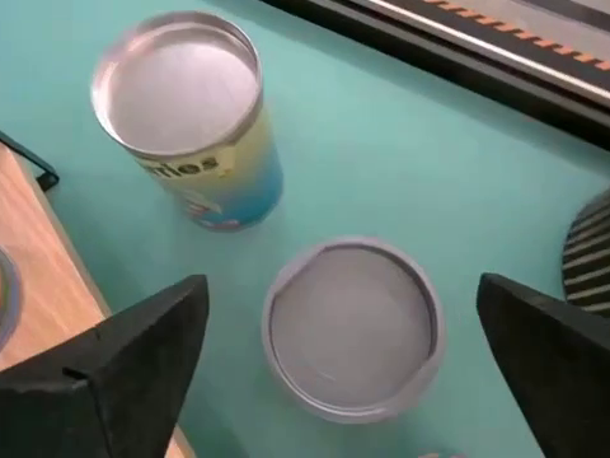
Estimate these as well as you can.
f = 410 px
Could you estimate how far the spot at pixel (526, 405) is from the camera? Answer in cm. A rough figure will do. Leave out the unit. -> 9
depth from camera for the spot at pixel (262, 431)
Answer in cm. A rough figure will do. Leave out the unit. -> 21
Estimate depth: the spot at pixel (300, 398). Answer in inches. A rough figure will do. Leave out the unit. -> 5
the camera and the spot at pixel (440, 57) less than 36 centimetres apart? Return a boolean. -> true
